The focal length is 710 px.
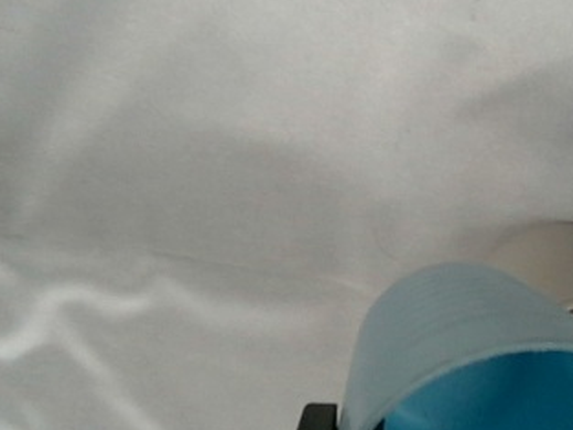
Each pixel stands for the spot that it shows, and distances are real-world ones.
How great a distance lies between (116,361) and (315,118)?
0.16 metres

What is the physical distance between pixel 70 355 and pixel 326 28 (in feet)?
0.67

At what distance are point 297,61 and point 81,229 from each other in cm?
12.9

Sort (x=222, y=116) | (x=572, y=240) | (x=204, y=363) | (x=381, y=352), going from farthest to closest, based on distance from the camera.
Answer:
1. (x=204, y=363)
2. (x=222, y=116)
3. (x=572, y=240)
4. (x=381, y=352)

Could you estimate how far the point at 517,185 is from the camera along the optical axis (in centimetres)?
31.2

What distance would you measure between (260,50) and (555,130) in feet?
0.44

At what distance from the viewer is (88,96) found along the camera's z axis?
0.33 meters

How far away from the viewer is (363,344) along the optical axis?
0.617 feet

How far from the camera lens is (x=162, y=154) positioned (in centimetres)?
33.0

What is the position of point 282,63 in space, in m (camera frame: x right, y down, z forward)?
(-0.001, -0.066, 0.309)

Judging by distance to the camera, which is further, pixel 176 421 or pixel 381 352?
pixel 176 421

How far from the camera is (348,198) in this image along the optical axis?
0.33 metres

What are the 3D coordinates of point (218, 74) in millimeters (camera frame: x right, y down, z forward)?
(-29, -61, 314)

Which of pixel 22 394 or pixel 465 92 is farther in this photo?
pixel 22 394

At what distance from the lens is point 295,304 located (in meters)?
0.34

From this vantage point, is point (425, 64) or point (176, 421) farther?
point (176, 421)

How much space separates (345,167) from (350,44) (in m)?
0.06

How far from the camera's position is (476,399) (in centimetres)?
21.7

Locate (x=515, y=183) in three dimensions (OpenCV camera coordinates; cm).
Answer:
(10.4, -1.4, 31.2)

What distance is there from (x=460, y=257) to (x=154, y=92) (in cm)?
15.7

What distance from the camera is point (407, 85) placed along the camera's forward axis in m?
0.30

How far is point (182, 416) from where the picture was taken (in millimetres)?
374

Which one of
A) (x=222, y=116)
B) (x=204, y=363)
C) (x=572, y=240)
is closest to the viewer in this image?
(x=572, y=240)
